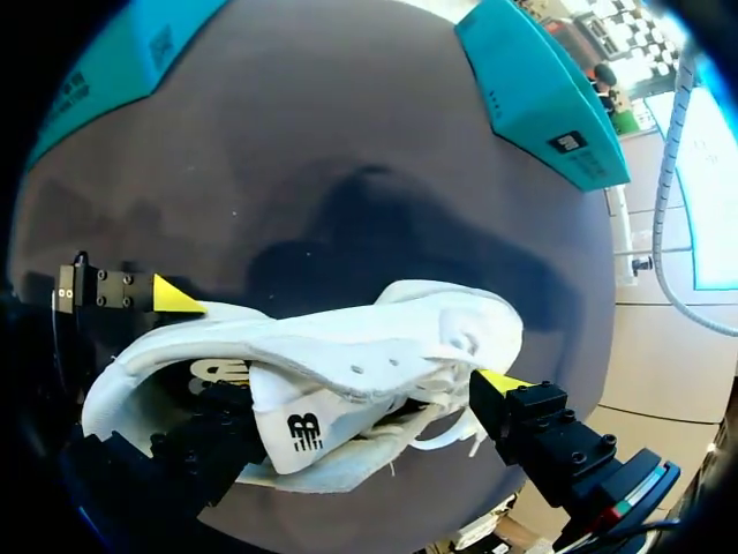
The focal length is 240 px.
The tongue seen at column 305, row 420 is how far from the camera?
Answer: That's 2.8 inches.
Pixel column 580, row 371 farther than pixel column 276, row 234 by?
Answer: Pixel column 580, row 371 is 8.8 inches farther back.
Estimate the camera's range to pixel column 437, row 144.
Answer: Roughly 8.5 inches.
